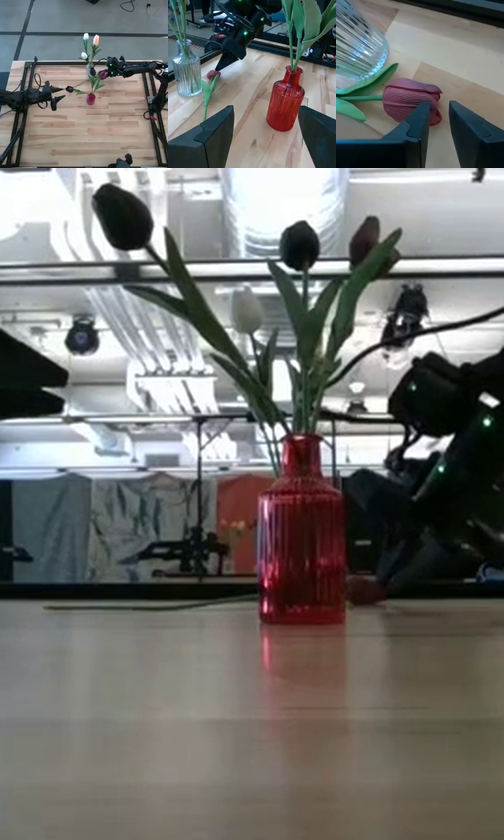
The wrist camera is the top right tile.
* **lens-to-point (x=362, y=151) distance (cm):** 3.5
* **point (x=384, y=129) camera distance (cm):** 13.9
* **d(the loose maroon tulip at (x=410, y=99), point (x=345, y=112)) (cm):** 7.0
* **nearer the camera, the loose maroon tulip at (x=410, y=99) or point (x=386, y=138):** point (x=386, y=138)
* **point (x=345, y=112) depth (cm):** 14.4
